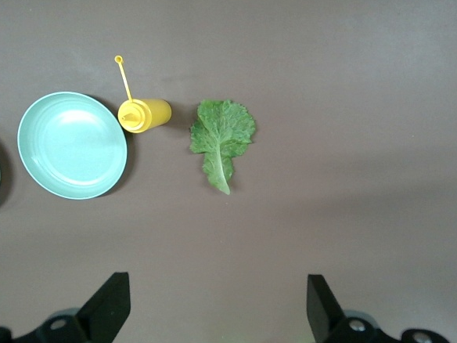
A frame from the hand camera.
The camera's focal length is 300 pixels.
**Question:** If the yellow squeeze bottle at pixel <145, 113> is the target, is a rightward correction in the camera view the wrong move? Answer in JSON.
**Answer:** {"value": "yes"}

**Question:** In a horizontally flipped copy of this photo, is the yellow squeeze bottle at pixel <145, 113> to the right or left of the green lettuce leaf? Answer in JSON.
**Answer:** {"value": "right"}

